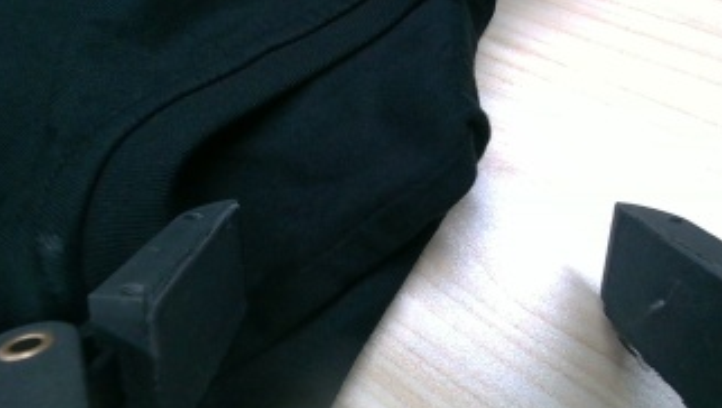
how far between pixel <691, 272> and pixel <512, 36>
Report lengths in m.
About 0.098 m

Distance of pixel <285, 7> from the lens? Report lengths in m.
About 0.145 m

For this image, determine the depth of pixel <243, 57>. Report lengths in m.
About 0.128 m

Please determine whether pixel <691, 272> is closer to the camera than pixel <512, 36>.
Yes

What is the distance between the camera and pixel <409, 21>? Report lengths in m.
About 0.134 m

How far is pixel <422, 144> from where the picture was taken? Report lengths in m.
About 0.104 m

